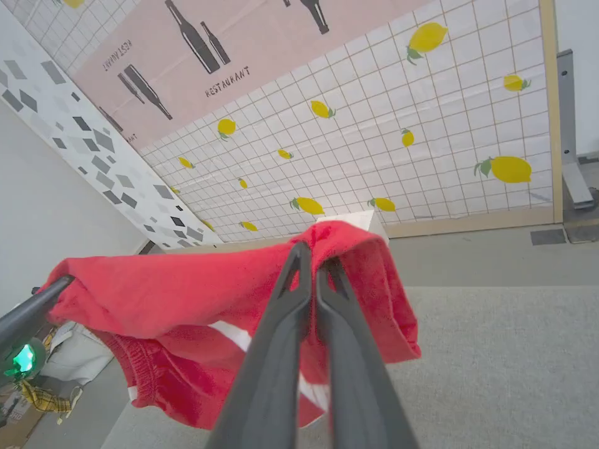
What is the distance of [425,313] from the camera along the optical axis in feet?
1.24

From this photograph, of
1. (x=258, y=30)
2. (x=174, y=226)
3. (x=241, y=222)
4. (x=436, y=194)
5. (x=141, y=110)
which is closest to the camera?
(x=258, y=30)

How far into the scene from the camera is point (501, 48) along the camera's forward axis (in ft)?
1.67

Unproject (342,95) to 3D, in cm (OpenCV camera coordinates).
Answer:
(9.6, -28.5, 67.9)

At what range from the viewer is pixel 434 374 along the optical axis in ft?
1.05

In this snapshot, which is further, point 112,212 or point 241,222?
point 112,212

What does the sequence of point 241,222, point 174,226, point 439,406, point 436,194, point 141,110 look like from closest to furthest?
point 439,406 < point 436,194 < point 141,110 < point 241,222 < point 174,226

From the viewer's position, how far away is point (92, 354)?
4.147 ft

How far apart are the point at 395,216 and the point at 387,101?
0.34 meters

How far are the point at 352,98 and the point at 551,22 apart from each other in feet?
1.16

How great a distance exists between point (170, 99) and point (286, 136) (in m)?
0.36

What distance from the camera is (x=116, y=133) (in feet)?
3.51

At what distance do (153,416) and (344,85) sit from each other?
713 mm

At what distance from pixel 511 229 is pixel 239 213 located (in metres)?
0.84

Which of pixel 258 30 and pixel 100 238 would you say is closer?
pixel 258 30

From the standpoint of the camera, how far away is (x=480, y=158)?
2.169ft

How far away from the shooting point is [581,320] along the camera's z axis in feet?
0.96

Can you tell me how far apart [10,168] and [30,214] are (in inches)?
8.92

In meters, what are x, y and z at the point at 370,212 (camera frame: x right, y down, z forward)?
(0.205, -0.035, 0.892)

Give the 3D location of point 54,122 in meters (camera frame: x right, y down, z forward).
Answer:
(-0.939, -0.392, 1.160)

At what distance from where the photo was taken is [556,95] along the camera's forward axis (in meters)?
0.52

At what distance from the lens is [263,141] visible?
2.804 ft

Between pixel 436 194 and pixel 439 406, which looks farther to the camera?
pixel 436 194
